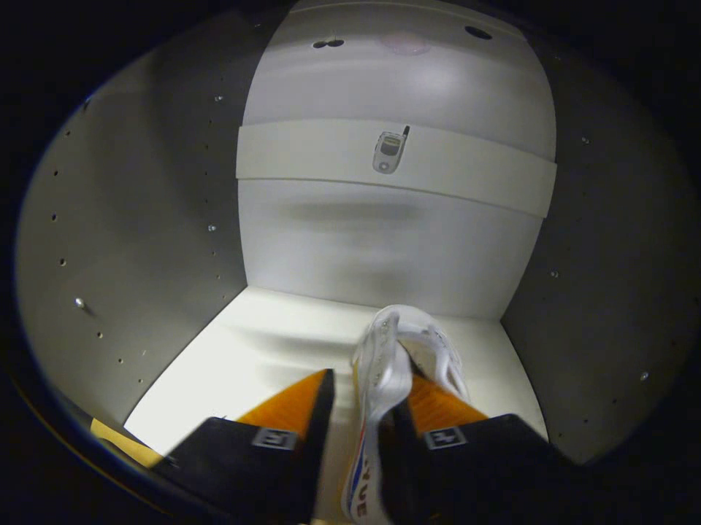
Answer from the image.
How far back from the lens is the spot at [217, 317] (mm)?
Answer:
Estimated at 226 mm.
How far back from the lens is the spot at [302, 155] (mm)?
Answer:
Estimated at 210 mm.
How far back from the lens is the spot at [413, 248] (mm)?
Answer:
Estimated at 234 mm.
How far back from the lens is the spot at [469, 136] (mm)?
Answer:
Estimated at 172 mm.
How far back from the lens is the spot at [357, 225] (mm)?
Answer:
Estimated at 234 mm.
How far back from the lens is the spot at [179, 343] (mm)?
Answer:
Estimated at 169 mm.
